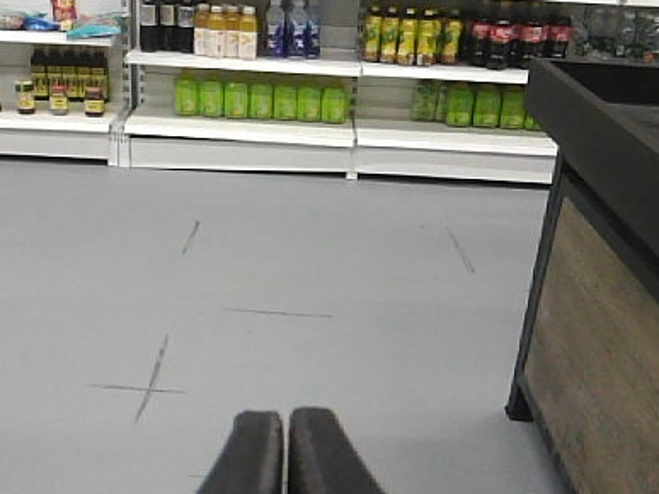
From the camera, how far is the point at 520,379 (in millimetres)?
1747

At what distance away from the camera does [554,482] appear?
5.278 ft

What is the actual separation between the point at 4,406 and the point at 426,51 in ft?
6.711

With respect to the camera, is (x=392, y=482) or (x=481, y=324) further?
(x=481, y=324)

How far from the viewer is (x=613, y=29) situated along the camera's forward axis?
130.58 inches

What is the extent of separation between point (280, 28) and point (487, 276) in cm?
127.9

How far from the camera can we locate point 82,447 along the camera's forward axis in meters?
1.670

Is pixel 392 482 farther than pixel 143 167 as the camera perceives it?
No

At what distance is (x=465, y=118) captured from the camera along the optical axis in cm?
337.4

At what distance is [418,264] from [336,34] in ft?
4.210

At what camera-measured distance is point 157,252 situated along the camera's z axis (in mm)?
2603

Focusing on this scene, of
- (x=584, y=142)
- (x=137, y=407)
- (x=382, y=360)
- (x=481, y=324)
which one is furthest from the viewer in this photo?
(x=481, y=324)

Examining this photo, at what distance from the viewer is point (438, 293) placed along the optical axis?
233.7cm

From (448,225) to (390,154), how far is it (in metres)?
0.485

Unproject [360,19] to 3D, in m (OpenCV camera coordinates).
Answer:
(0.117, -0.900, 3.364)

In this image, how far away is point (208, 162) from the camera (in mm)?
3179

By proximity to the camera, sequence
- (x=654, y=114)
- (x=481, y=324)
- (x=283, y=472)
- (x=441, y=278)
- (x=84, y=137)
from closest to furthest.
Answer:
(x=283, y=472)
(x=654, y=114)
(x=481, y=324)
(x=441, y=278)
(x=84, y=137)

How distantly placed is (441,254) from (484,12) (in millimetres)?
1166

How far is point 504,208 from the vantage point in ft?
9.924

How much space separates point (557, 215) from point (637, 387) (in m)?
0.475

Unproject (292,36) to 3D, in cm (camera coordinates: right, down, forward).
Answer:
(-14.2, -78.3, 314.4)

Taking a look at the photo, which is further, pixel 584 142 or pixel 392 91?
pixel 392 91

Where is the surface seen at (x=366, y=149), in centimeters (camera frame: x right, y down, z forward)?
(13.7, -36.8, 317.5)
